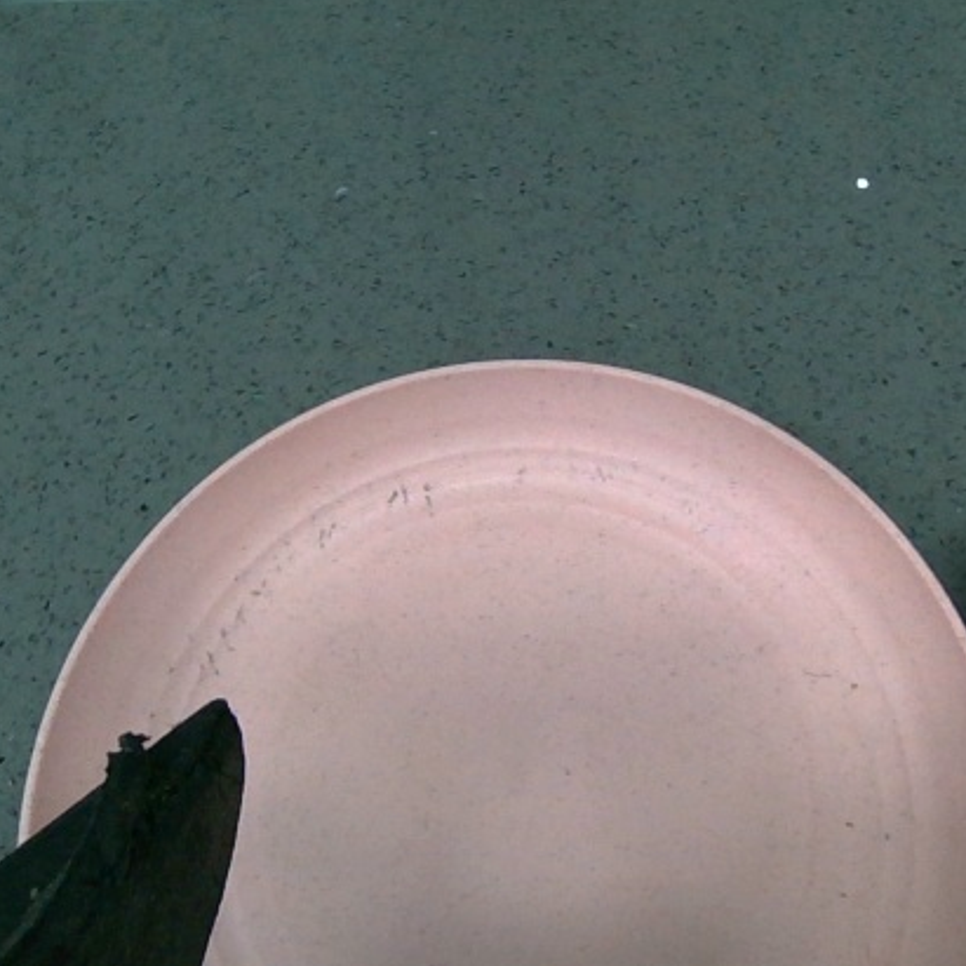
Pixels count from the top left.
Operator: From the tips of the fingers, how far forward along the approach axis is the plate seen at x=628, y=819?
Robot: About 3.4 in.
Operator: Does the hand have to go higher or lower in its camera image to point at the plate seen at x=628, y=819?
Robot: Down.
